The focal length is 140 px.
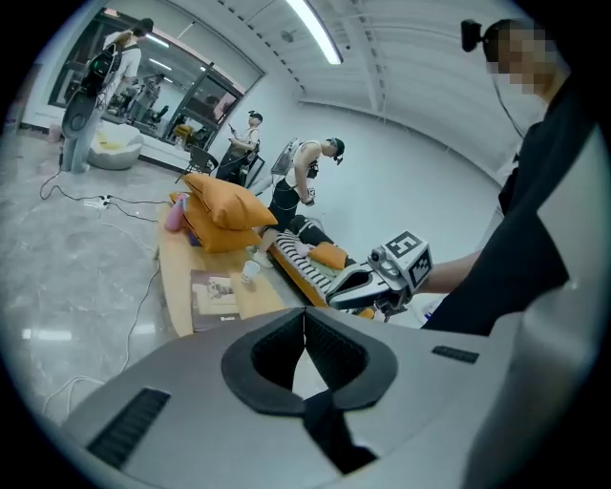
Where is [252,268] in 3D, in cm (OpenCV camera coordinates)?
(-23.6, 13.4, 64.3)

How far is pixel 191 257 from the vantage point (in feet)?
1.770

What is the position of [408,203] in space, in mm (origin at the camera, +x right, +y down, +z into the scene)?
(1320, -456, 1558)

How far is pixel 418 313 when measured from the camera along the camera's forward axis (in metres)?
1.060

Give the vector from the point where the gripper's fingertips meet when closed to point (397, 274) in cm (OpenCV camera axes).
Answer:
(15.1, 0.5, 10.5)

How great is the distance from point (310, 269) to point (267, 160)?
2.691 metres

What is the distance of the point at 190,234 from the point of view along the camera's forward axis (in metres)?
0.615

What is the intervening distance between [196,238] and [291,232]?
1595 mm

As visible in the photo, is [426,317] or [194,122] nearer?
[426,317]

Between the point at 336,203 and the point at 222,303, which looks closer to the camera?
the point at 222,303

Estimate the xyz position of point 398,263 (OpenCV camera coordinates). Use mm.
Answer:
(154, 37, 207)

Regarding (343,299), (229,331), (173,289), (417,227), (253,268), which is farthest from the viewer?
(417,227)

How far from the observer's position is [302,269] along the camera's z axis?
142.1 centimetres

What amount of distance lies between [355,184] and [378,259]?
1.973 m

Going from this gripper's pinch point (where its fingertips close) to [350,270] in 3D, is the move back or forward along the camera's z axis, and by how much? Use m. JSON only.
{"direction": "forward", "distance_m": 0.170}

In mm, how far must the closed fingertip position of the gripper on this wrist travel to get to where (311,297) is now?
1336

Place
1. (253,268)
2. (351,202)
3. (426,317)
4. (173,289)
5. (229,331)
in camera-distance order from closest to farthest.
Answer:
(229,331), (173,289), (253,268), (426,317), (351,202)

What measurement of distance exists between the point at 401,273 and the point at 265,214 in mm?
680

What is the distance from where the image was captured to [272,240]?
1627 mm

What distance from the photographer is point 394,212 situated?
1.639 m

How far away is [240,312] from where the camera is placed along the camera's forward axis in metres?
0.492

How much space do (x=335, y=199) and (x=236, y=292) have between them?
1.885 metres

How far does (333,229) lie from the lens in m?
2.033

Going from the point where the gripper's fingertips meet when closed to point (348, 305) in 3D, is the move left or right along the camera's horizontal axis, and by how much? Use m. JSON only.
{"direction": "right", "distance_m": 0.069}

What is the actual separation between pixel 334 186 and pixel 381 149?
2.997 feet

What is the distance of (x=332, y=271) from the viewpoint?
1.464 m
